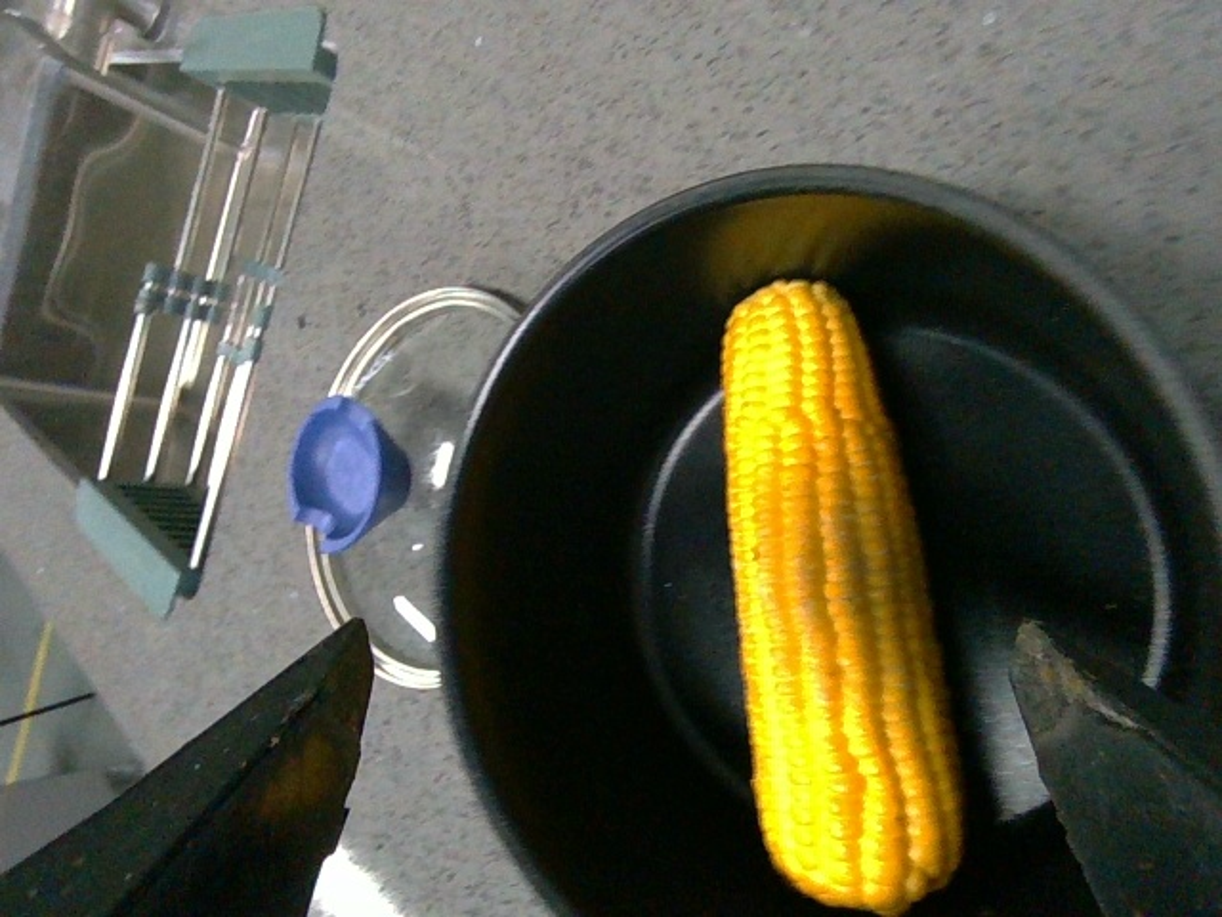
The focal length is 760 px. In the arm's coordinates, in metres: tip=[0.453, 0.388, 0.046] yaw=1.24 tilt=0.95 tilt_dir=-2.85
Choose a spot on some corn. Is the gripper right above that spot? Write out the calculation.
Corn: pixel (829, 593)
Spot straight below the gripper: (918, 632)
Offset right in the picture ≈ -0.017 m
Offset up in the picture ≈ 0.009 m
Picture right, in the arm's axes = (cos(yaw), sin(yaw)) = (cos(1.24), sin(1.24)) = (0.325, 0.946)
Picture up, in the arm's axes = (-sin(yaw), cos(yaw)) = (-0.946, 0.325)
Move = offset right × picture right + offset up × picture up = -0.017 × (0.325, 0.946) + 0.009 × (-0.946, 0.325) = (-0.014, -0.013) m
New position = tip + move = (0.453, 0.388) + (-0.014, -0.013) = (0.439, 0.375) m
Distance to move = √((-0.014)² + (-0.013)²) = 0.019 m
Lined up (within 0.02 m)? 0.019 < 0.02, so yes
